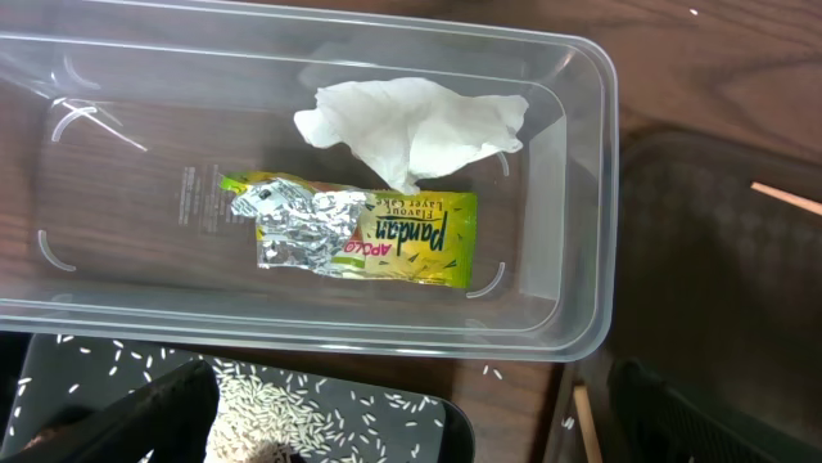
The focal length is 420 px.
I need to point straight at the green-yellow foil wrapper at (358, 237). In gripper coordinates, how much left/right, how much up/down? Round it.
To center the green-yellow foil wrapper at (358, 237) on the tool axis, the gripper moves 3 centimetres to the left and 4 centimetres down.
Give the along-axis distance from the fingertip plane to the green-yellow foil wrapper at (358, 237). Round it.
Approximately 14 centimetres.
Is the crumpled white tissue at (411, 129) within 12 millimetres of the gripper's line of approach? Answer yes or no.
no
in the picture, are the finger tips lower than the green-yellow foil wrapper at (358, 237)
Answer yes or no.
Yes.
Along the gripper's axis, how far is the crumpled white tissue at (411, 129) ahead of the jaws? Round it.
Roughly 14 centimetres.
